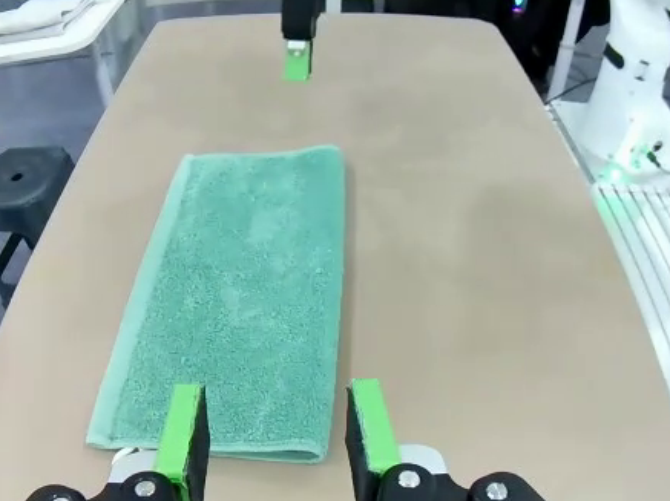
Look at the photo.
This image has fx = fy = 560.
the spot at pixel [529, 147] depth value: 25.6 inches.
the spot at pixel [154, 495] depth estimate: 3.7 inches.
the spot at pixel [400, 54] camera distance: 31.8 inches.
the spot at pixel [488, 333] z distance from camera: 18.1 inches.
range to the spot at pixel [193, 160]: 24.0 inches.
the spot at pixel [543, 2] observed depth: 88.0 inches.
